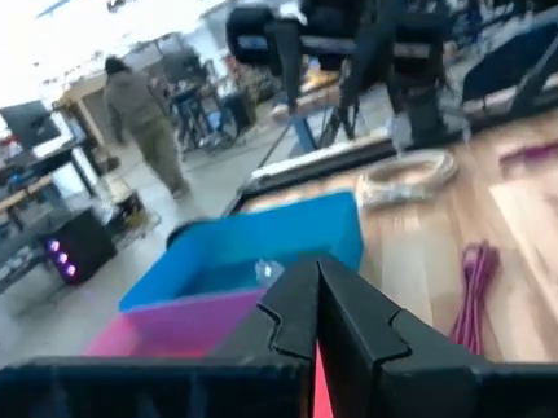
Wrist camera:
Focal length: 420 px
Q: From the camera's point of view, which is nearer: the spot at pixel (524, 268) or the spot at pixel (350, 324)?
A: spot at pixel (350, 324)
Q: What's the camera depth reading for the spot at pixel (88, 311) in inches? Round it. Digits only.
A: 114
Q: What depth does the camera see the spot at pixel (404, 101) at in inches? Round it. Digits only.
A: 28
Q: Along the viewing direction, how far away is the spot at pixel (355, 293) in inches? Round it. Digits only.
A: 3
